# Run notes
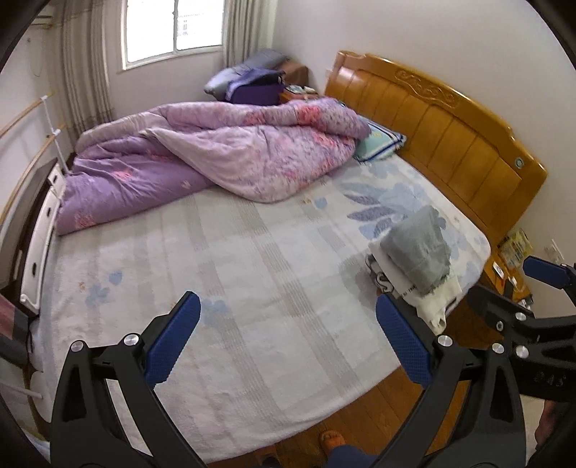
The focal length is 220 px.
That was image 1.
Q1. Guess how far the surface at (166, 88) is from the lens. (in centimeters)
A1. 208.0 centimeters

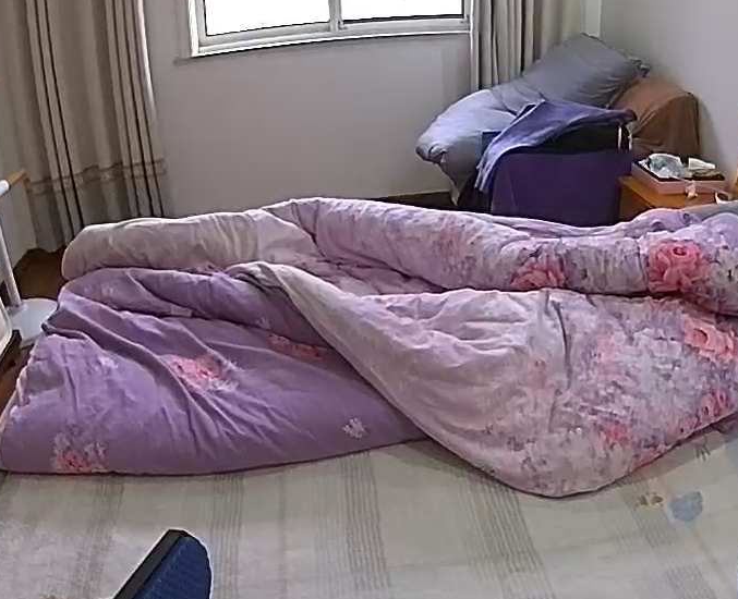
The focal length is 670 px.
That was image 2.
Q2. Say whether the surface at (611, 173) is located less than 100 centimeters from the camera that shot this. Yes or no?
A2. No

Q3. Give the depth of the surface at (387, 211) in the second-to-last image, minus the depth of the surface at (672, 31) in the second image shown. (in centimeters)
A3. -150.1 centimeters

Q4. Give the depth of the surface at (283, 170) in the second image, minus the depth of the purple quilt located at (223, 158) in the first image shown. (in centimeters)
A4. 248.8 centimeters

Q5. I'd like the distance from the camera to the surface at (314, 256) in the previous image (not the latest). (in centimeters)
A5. 71.7 centimeters

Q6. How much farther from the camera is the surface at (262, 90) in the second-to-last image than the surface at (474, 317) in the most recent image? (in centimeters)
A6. 64.0 centimeters

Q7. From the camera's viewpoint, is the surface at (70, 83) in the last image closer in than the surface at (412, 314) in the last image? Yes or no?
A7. No

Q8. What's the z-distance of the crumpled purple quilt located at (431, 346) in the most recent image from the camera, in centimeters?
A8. 110.0 centimeters

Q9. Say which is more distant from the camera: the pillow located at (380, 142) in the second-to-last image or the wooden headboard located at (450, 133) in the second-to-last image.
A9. The pillow

